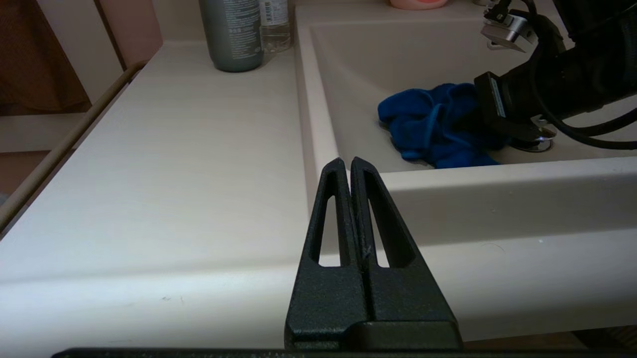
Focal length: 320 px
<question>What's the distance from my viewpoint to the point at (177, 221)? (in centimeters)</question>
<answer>Roughly 24.0 cm from the viewpoint.</answer>
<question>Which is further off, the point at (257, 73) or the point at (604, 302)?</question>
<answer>That's the point at (257, 73).</answer>
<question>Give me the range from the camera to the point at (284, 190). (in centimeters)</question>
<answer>Around 26.7 cm.</answer>
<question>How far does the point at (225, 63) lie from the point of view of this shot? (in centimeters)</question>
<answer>That's 42.5 cm.</answer>
